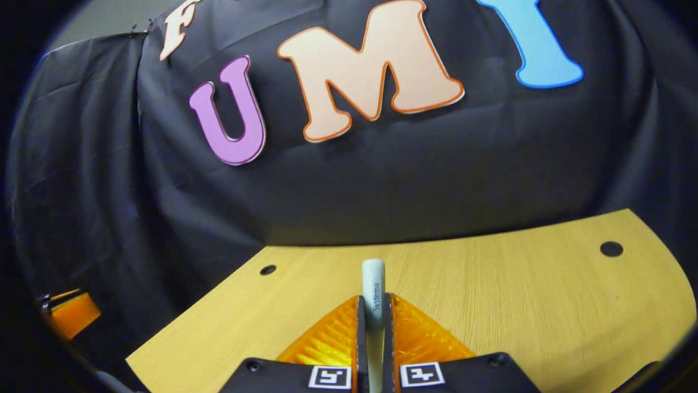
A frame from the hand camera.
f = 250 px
Input: Depth ordering question: the spot at pixel (331, 347) in front of the spot at pixel (550, 127) relative to the camera?
Output: yes
Input: Distance between the spot at pixel (550, 127) and the spot at pixel (515, 156) please
In millimetres, please.
Output: 114
Input: For the log: distance between the spot at pixel (394, 139) and the spot at pixel (259, 39)? In millimetres, please.
Output: 458
Input: Which has the larger depth value, the spot at pixel (259, 39) or the spot at pixel (485, 283)?
Output: spot at pixel (259, 39)
Input: What's the camera depth reading for the spot at pixel (310, 78)? In millimetres, please.
Output: 507
